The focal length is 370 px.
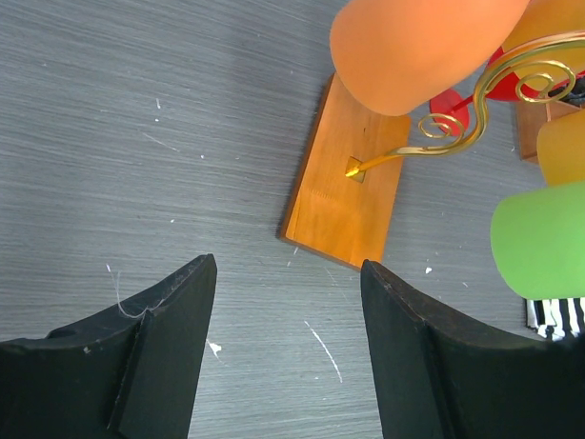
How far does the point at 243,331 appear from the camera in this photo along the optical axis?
14.45 inches

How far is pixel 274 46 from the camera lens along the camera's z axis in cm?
44.0

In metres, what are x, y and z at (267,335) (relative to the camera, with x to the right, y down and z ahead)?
(-0.025, 0.117, 0.376)

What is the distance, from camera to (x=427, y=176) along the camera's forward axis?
50.2cm

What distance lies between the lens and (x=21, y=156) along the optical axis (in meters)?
0.317

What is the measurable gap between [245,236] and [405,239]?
20.8cm

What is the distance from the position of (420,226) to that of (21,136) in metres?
0.440

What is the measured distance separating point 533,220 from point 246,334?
0.869 feet

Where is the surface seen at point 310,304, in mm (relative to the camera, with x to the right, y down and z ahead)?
(19, 91, 400)

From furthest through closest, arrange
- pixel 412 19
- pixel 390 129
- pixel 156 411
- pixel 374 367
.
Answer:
pixel 390 129
pixel 412 19
pixel 374 367
pixel 156 411

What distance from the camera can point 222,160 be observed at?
389mm

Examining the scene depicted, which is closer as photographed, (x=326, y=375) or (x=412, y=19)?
(x=412, y=19)

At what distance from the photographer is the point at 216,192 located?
38.1 cm

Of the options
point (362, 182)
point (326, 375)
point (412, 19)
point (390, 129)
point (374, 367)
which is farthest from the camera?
point (390, 129)

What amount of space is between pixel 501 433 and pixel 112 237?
1.114ft

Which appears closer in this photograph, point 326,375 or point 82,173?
point 82,173

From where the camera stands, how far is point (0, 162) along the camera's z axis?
1.017ft

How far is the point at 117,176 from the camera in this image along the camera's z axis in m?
0.345

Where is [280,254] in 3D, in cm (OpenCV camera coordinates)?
(-1.3, 3.8, 39.7)

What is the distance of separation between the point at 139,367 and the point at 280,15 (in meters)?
0.468

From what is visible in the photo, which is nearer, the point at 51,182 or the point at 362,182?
the point at 51,182

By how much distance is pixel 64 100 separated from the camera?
13.32 inches

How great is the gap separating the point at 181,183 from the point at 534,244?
0.302 metres
